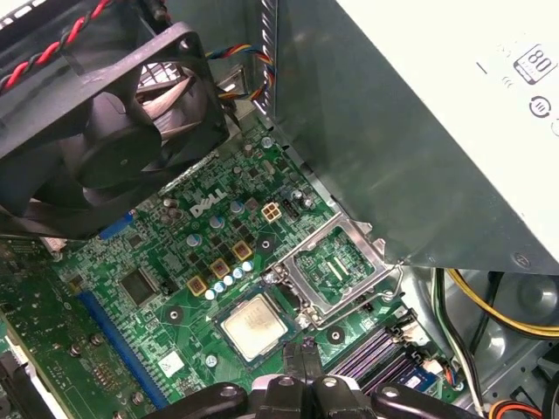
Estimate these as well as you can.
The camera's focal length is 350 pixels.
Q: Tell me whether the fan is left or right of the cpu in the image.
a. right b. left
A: b
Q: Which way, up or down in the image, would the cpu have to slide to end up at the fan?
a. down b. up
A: b
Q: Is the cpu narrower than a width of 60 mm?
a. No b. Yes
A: b
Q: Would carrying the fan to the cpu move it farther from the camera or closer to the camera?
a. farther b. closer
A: a
